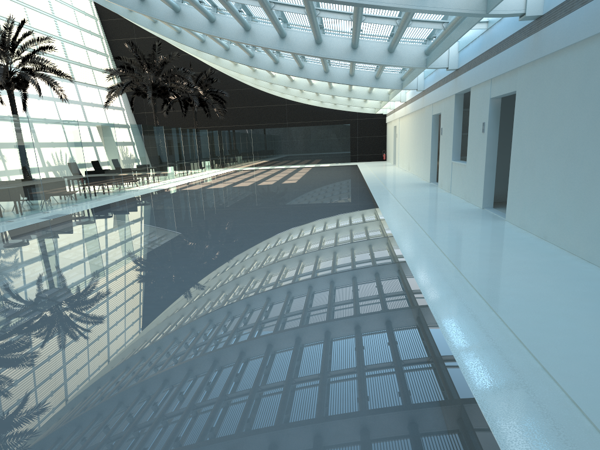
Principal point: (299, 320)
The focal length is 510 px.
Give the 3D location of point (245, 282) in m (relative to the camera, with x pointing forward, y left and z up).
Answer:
(6.38, 0.68, 0.47)

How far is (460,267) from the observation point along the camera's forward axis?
252 inches

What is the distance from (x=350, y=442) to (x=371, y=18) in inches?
413

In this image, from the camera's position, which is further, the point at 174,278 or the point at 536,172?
the point at 536,172

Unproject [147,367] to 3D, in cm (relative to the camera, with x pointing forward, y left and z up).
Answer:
(403, 121, -37)

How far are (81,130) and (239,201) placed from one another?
20.7ft

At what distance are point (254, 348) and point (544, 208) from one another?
573cm

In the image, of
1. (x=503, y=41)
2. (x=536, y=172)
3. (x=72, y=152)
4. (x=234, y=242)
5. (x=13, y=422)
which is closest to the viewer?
(x=13, y=422)

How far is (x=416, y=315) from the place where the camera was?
4901mm

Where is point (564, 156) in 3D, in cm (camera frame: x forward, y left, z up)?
(703, -364, 225)

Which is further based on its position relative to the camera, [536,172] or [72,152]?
[72,152]

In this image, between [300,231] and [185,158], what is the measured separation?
20952 mm

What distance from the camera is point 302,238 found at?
9.10 meters

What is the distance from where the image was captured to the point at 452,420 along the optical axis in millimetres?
3062

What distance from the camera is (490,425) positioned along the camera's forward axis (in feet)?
9.83

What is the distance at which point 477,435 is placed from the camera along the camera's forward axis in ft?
9.52

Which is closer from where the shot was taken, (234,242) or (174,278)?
(174,278)

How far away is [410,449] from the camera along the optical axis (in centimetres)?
281

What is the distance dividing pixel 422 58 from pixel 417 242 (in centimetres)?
779

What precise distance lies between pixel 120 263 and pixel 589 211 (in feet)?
21.4

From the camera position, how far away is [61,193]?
52.3ft

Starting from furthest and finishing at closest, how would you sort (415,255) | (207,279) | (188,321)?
(415,255) → (207,279) → (188,321)

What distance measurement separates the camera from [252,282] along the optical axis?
6.38 meters
